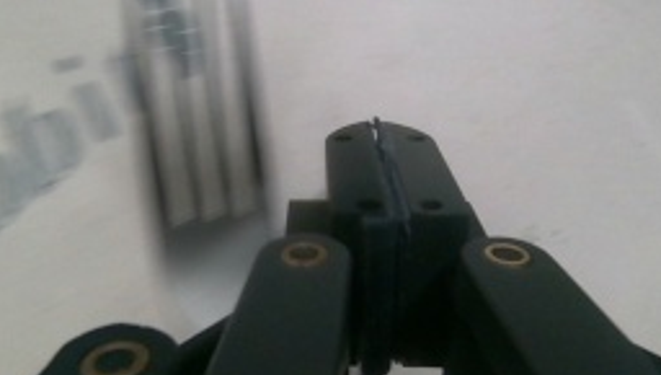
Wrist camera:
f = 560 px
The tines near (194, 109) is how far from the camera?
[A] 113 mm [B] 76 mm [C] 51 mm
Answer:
A
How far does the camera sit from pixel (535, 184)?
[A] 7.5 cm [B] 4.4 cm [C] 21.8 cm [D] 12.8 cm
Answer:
D
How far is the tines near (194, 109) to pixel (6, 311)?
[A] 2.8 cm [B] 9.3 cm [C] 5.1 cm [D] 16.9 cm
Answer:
C
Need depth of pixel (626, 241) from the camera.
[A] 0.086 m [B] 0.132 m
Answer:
B
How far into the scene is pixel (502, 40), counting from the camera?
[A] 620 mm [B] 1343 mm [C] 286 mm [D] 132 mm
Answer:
D
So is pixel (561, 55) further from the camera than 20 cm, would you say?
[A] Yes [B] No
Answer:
B
